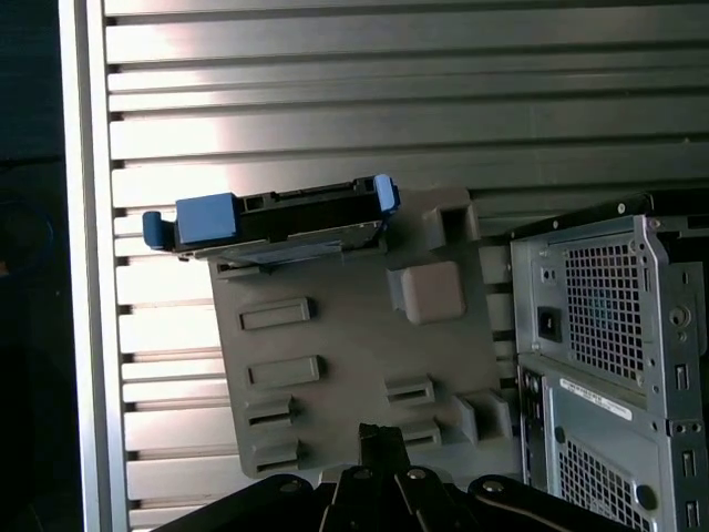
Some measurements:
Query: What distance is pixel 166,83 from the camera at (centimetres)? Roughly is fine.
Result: 36 centimetres
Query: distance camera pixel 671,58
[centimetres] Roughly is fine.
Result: 37 centimetres
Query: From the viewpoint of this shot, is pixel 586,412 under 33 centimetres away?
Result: yep
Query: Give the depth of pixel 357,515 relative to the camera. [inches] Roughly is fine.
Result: 3 inches
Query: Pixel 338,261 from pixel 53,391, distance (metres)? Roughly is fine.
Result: 1.17 metres
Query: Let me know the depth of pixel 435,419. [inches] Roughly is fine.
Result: 14 inches
